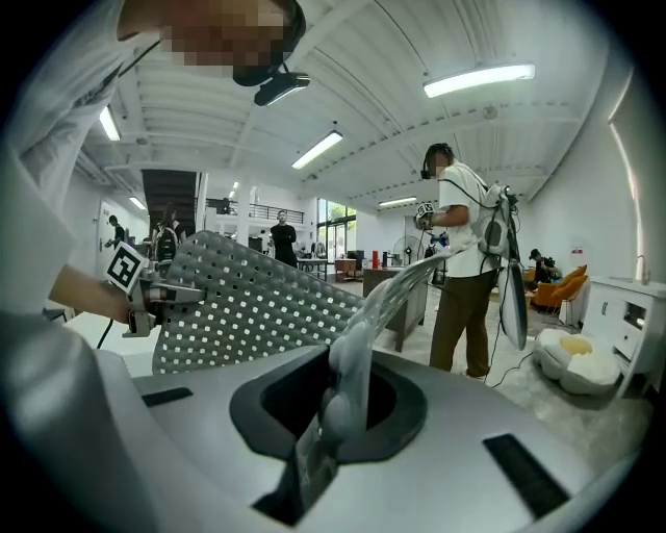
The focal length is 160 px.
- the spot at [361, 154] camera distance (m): 2.57
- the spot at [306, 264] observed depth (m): 4.06
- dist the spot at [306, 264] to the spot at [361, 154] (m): 2.82
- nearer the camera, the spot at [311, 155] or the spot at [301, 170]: spot at [311, 155]
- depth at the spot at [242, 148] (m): 2.11
